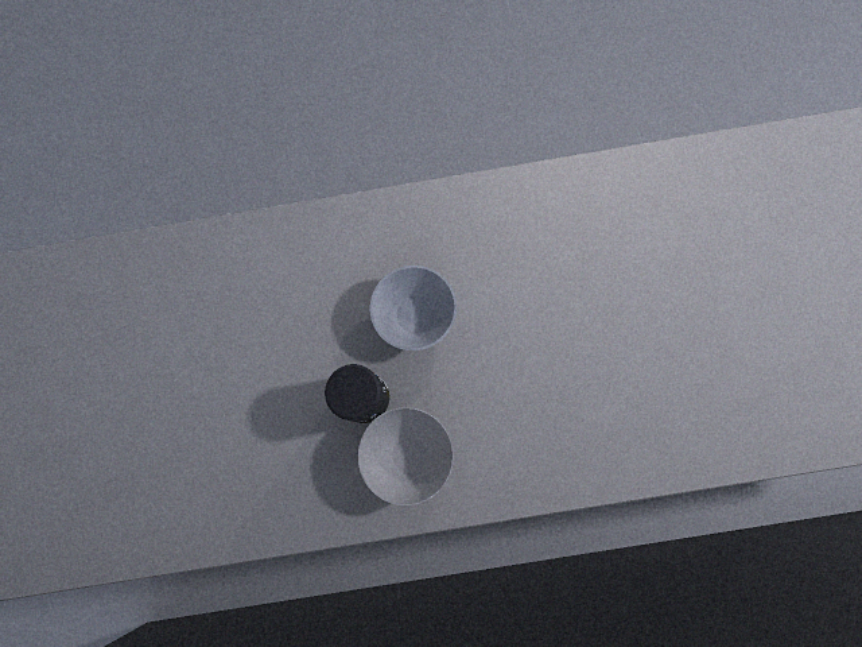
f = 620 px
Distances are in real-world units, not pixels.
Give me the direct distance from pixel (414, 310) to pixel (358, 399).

approx. 187 millimeters

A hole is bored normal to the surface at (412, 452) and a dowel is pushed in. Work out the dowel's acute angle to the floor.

approx. 90 degrees

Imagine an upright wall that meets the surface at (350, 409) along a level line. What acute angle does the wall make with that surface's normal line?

approx. 1 degree

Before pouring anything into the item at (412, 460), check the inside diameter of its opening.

approx. 126 millimeters

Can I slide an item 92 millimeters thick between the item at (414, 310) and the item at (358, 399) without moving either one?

no

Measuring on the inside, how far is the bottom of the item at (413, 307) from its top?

approx. 51 millimeters

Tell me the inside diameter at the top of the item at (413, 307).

approx. 117 millimeters

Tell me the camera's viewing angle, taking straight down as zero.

approx. 11 degrees

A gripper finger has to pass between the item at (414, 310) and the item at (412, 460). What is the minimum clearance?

approx. 81 millimeters

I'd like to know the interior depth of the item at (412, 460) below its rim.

approx. 61 millimeters

